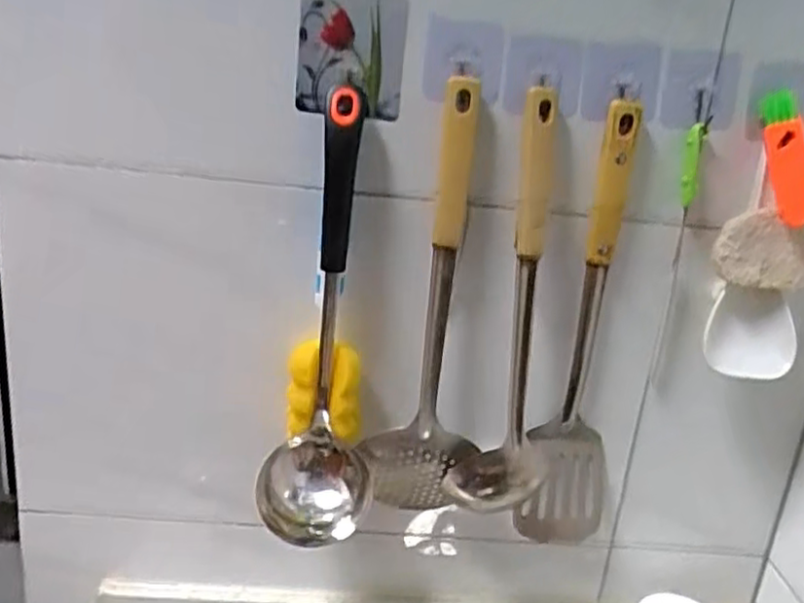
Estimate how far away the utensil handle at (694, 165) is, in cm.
53.1
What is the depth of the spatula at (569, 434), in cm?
54.9
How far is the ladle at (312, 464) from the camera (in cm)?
50.9
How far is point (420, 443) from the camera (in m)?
0.516
